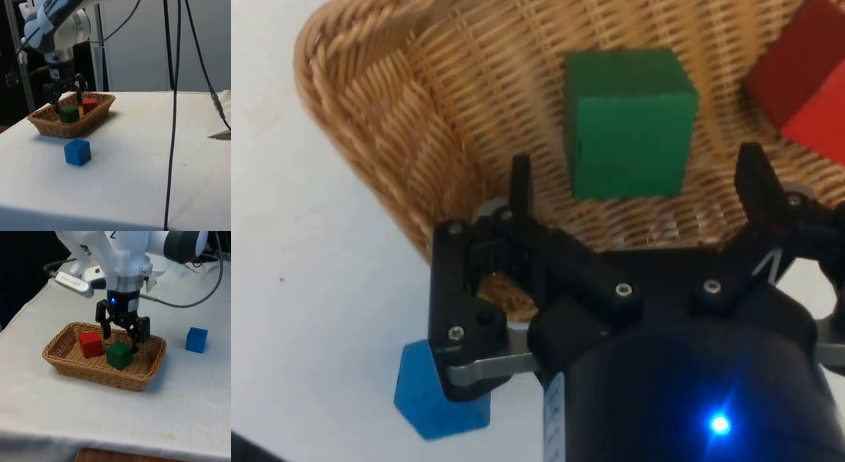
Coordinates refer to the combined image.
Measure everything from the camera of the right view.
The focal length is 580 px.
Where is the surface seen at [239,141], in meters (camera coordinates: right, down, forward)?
(-0.159, -0.053, 0.312)

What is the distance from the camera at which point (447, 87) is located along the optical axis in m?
0.28

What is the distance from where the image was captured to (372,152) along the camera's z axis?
24.7 cm

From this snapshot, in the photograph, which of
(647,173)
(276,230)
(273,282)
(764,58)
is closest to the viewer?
(647,173)

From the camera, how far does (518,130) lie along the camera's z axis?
29.5cm

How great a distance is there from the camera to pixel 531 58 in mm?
271

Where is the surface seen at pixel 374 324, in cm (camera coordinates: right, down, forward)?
(-11.5, 5.8, 40.6)

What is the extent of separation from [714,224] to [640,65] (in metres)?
0.10

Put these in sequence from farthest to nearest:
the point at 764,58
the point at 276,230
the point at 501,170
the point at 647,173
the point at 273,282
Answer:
the point at 273,282 → the point at 276,230 → the point at 501,170 → the point at 764,58 → the point at 647,173

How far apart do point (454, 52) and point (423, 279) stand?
162 mm

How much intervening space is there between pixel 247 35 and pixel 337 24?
9.8 cm

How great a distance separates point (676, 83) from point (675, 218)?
3.84 inches

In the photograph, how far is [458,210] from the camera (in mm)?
298

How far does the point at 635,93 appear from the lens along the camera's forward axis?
0.22 metres

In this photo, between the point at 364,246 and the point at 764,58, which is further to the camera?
the point at 364,246

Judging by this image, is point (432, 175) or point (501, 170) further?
point (501, 170)

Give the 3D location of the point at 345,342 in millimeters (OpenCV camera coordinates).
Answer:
(-138, 72, 418)

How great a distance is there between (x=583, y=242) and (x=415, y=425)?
181 millimetres

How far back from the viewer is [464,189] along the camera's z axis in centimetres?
30.3

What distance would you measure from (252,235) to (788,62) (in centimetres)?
30.6

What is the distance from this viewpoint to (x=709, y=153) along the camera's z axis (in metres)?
0.31

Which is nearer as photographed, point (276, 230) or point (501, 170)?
point (501, 170)

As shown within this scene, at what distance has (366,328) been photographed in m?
0.41
